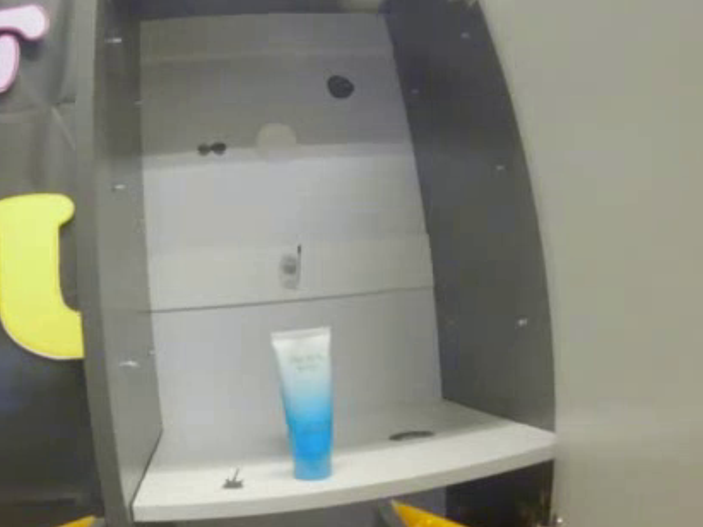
what depth is the surface at <678, 60> at
Use centimeters. Digits only.
29.0

Please verify whether the lens is less than 46 centimeters from the cabinet door located at <688, 195>.
Yes

Need depth of the surface at <231, 367> from the camera. Use centimeters. Digits only.
67.2

Roughly how far is the surface at <101, 166> from the cabinet door located at <688, 195> in the actual scene in centimeters? Digits only.
43.4

How much further from the lens than the surface at <455, 442> is the surface at <360, 242> in centimeters? Digits only.
23.1

Ranking the surface at <50, 324> and the surface at <101, 166> by distance from the camera, which comes out farther?
surface at <50, 324>

Tell me how far it is between the surface at <360, 242> and the surface at <231, 367>. Use centimeters. Digits only.
25.4

Judging from the image, how far is the surface at <50, 324> from the surface at <190, 170> in centimeters? Digits only.
44.2

